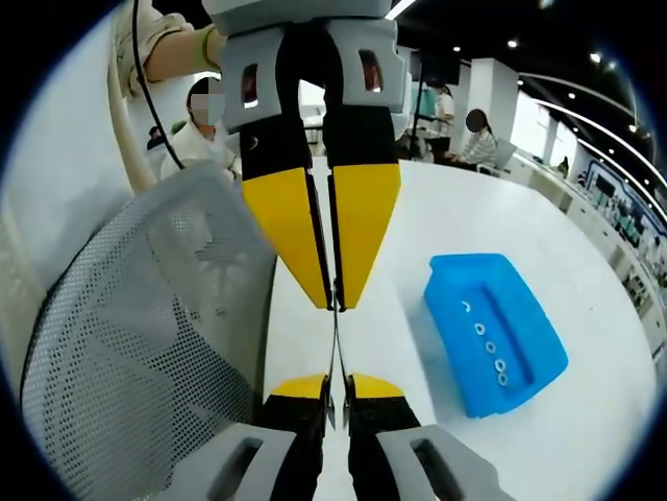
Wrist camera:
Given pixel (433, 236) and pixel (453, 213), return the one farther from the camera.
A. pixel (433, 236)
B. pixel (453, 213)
B. pixel (453, 213)

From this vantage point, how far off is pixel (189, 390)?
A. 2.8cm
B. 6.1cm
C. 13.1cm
C. 13.1cm

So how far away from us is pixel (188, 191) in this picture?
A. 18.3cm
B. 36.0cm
A. 18.3cm

